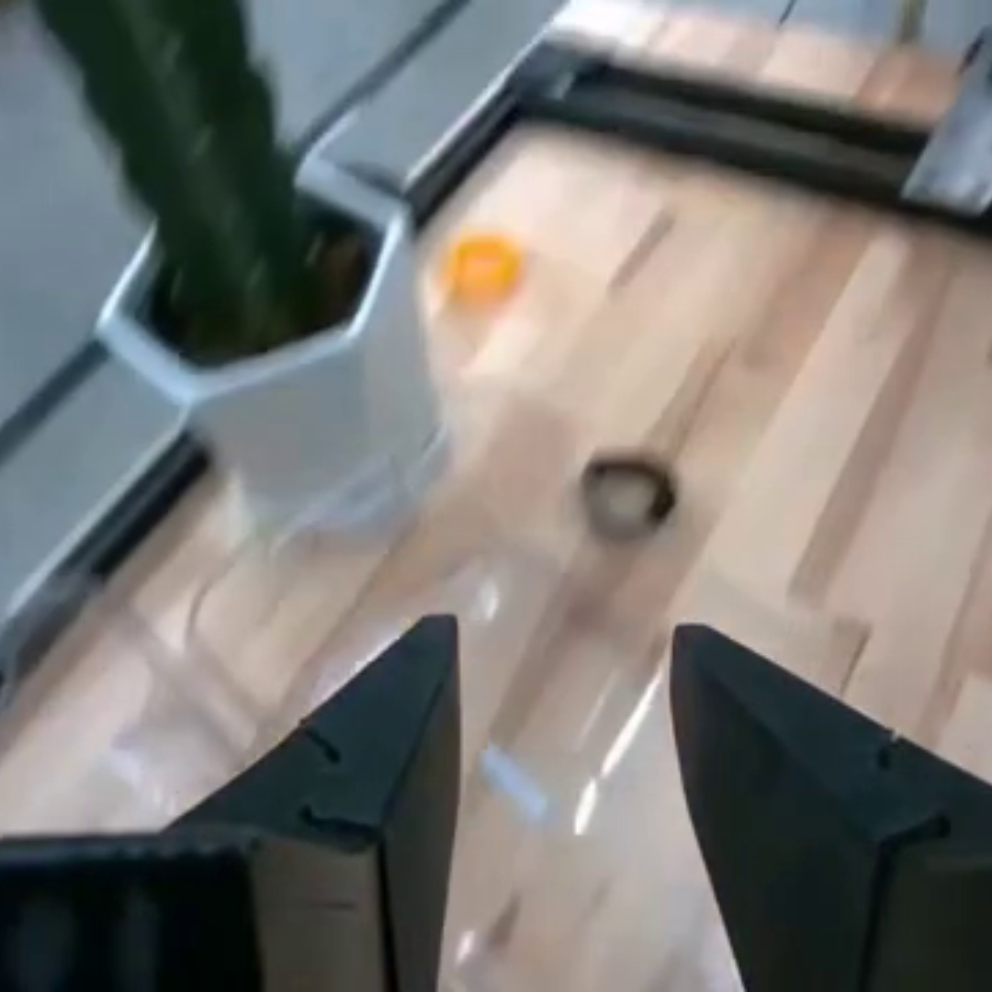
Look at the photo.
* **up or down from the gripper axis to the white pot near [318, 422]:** Down.
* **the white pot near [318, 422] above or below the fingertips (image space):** Above.
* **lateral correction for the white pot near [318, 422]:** Left.
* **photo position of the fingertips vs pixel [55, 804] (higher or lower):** Higher.
